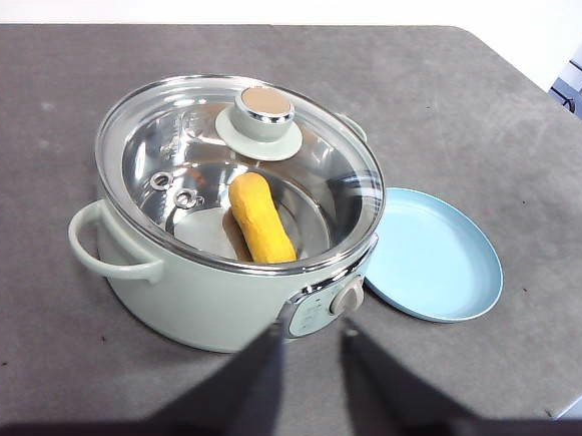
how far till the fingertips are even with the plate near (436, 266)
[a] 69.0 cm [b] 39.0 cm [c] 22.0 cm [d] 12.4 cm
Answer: b
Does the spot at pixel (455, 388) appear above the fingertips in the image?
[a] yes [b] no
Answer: b
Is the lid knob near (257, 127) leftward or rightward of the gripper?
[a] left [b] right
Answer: a
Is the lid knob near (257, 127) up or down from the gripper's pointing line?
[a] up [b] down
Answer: a
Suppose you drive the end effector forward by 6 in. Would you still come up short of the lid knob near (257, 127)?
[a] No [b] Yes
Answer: b
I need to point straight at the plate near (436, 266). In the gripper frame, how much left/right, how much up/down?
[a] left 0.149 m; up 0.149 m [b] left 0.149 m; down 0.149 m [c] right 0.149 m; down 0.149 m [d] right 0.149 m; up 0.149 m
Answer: c
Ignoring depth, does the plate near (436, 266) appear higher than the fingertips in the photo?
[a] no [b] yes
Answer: b
